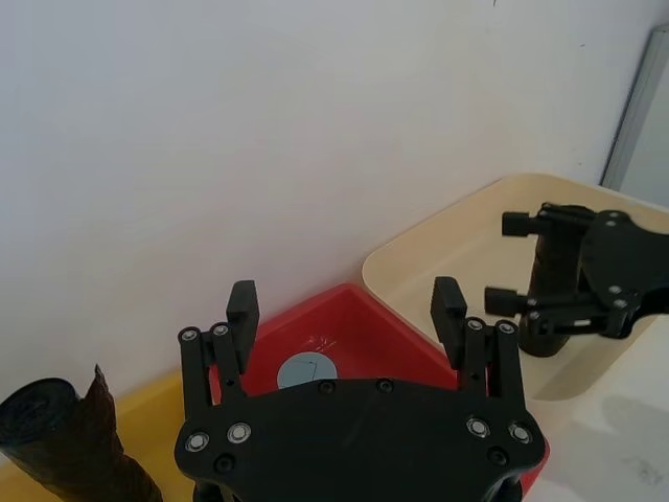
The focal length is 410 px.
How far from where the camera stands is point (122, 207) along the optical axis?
0.29 m

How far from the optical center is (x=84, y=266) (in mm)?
283

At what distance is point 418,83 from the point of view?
42.5 centimetres

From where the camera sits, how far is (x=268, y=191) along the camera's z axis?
1.199ft

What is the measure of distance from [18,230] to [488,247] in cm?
57.4

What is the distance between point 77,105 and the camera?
0.809 feet

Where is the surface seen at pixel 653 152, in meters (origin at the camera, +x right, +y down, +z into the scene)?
(0.553, -0.174, 0.703)

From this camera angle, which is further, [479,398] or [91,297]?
[91,297]

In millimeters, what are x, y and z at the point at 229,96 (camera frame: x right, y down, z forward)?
(-78, -117, 307)

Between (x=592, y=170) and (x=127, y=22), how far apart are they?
0.80 meters

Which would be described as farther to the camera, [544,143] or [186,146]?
[544,143]

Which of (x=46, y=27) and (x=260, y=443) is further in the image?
(x=46, y=27)

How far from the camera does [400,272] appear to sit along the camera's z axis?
1.731 ft

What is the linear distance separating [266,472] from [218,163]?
0.27m

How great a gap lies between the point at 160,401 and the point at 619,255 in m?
0.36

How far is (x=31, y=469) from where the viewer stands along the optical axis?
23.1 cm

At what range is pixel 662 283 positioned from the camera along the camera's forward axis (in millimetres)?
207

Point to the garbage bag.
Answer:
[549, 335]
